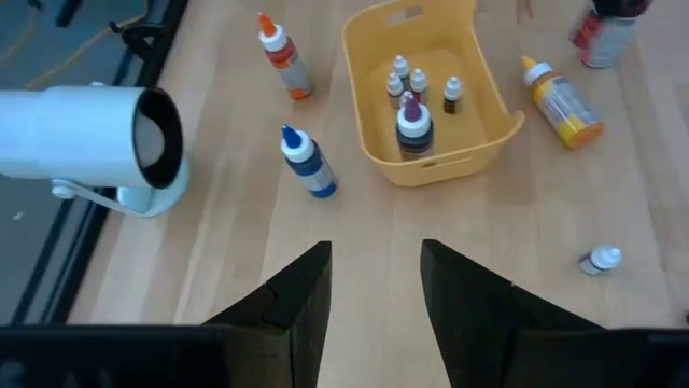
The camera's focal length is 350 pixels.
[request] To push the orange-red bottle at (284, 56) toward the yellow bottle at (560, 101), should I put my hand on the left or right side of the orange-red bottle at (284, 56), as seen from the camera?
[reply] Left
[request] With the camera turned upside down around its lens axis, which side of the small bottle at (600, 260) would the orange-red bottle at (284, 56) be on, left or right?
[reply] Right
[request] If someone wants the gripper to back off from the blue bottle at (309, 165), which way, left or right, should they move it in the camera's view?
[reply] Right
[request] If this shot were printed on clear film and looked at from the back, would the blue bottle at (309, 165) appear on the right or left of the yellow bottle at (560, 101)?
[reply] Right
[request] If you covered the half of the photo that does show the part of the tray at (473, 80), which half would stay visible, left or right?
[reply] Left
